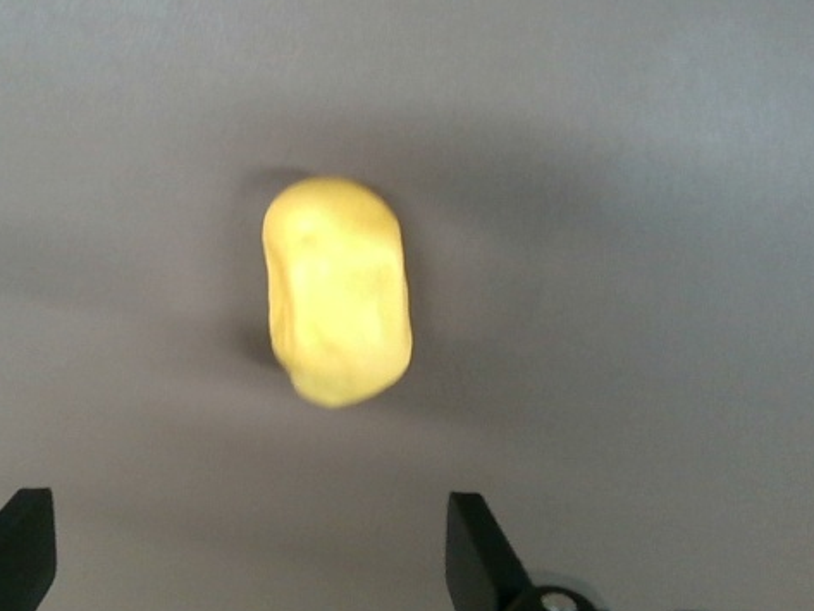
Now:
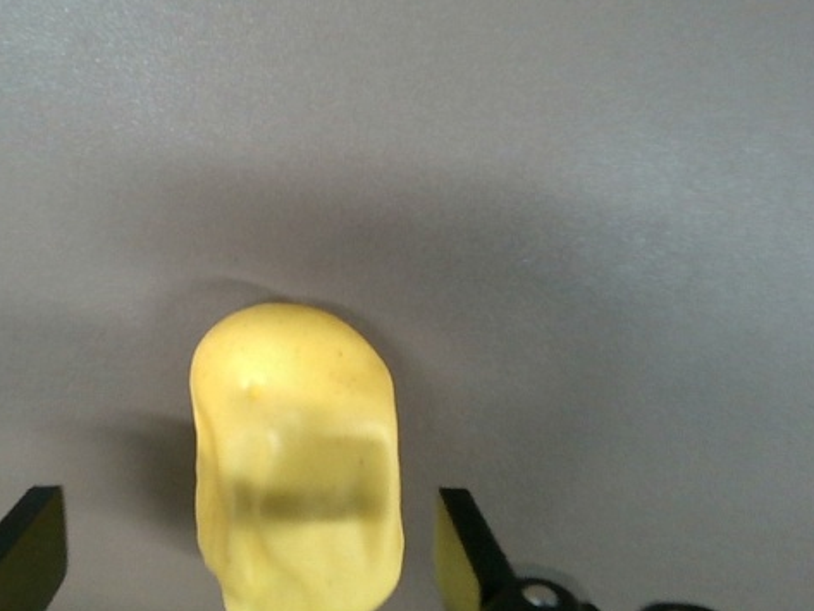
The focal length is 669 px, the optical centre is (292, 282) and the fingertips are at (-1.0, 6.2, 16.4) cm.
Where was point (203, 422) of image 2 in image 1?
[273, 258]
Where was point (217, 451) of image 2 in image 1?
[284, 276]
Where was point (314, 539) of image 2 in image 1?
[352, 330]
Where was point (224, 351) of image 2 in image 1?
[289, 210]
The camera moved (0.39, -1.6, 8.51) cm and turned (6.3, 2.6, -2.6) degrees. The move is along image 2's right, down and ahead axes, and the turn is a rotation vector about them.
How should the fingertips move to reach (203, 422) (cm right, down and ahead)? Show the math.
Same point in image 1: (273, 258)
Lens distortion: small
With the camera's turn undone = (273, 258) rotated by (-6.3, -2.6, 2.6) degrees = (242, 330)
Parallax in y = 330 - 422 = -92 px
Pixels from centre = 330 - 282 = 48 px
Depth = (focal length × move down - pixels from centre × move ahead) / parallax = (669 × (-1.6) - 48 × 8.51) / (-92) = (-1070.4 - 408.48) / (-92) = -1478.88 / (-92) = 16.1 cm
Right of the camera = (x - centre x) × depth / focal length = (203 - 292) × 16.1 / 669 = -2.1 cm
Down from the camera = (y - centre y) × depth / focal length = (422 - 282) × 16.1 / 669 = 3.4 cm
Offset = (right, down, depth) - fingertips = (-2.1, 3.4, 16.1) - (-1.0, 6.2, 16.4) = (-1.1, -2.8, -0.3) cm
Between the fingers? no
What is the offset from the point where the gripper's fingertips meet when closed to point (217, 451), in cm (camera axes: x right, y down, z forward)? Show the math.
Same point in image 1: (284, 276)
Lens distortion: small
With the camera's turn undone = (284, 276) rotated by (-6.3, -2.6, 2.6) degrees = (252, 349)
Parallax in y = 349 - 451 = -102 px
Pixels from centre = 349 - 282 = 67 px
Depth = (focal length × move down - pixels from centre × move ahead) / parallax = (669 × (-1.6) - 67 × 8.51) / (-102) = (-1070.4 - 570.17) / (-102) = -1640.57 / (-102) = 16.1 cm
Right of the camera = (x - centre x) × depth / focal length = (217 - 292) × 16.1 / 669 = -1.8 cm
Down from the camera = (y - centre y) × depth / focal length = (451 - 282) × 16.1 / 669 = 4.1 cm
Offset = (right, down, depth) - fingertips = (-1.8, 4.1, 16.1) - (-1.0, 6.2, 16.4) = (-0.8, -2.1, -0.3) cm
Between the fingers? no
